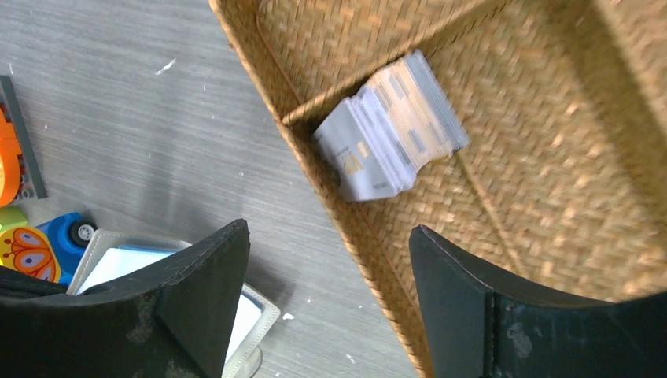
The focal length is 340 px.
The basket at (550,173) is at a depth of 23 centimeters.
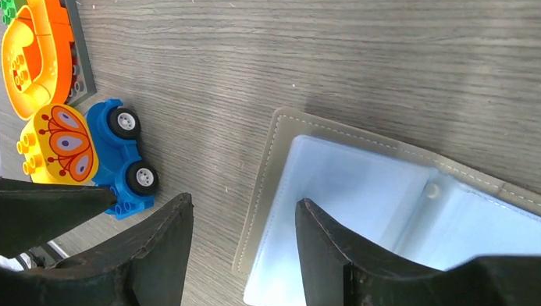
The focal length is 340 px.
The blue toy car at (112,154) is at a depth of 26 centimeters.
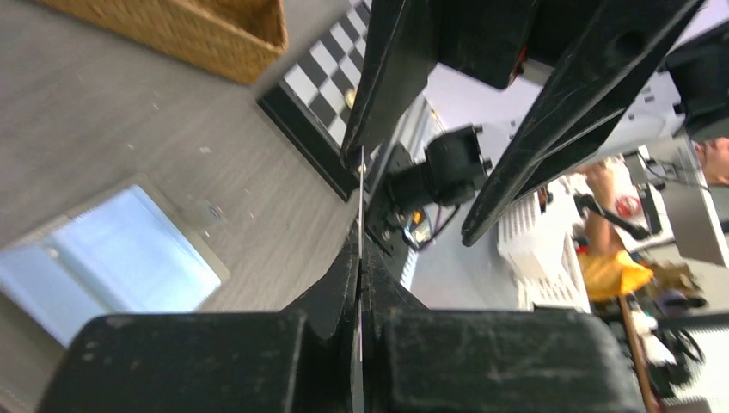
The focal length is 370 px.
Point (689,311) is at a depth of 282 centimeters.
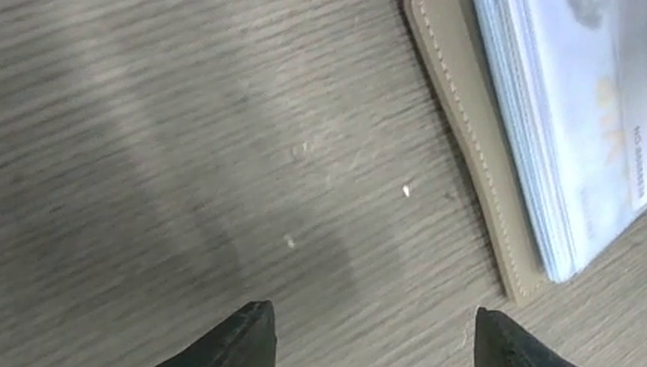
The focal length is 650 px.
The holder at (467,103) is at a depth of 17 centimeters.
